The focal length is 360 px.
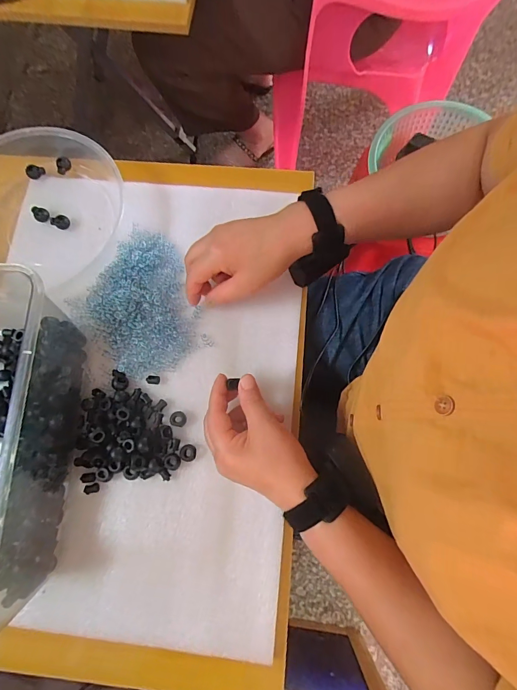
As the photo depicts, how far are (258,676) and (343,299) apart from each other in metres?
0.416

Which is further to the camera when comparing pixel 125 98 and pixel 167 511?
pixel 125 98

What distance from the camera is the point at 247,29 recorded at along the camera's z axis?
63.0cm

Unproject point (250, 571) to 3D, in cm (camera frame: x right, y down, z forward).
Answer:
(-0.8, 23.0, 36.8)

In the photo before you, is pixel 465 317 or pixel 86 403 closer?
pixel 465 317

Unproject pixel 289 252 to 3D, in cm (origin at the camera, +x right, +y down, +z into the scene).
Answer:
(3.2, -9.4, 37.1)

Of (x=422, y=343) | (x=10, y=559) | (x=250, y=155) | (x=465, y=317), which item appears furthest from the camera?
(x=250, y=155)

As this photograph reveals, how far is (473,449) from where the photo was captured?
0.205 meters

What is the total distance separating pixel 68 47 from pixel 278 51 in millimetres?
741

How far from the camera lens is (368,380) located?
0.341m

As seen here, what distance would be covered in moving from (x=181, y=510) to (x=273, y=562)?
10.8 centimetres

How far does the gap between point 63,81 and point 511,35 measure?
1.305 metres

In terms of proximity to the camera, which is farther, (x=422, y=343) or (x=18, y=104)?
(x=18, y=104)

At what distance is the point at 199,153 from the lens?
40.46 inches

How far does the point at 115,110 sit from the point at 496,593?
1298mm

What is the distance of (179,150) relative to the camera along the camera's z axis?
1019 mm

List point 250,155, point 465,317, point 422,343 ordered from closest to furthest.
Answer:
point 465,317
point 422,343
point 250,155

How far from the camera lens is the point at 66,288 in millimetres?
442

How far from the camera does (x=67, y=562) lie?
1.219 feet

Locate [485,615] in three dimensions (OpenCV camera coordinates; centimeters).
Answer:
(11.4, 13.6, 18.3)

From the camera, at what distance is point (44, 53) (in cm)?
102.8

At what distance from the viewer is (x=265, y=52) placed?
670 millimetres

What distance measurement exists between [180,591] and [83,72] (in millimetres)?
1273
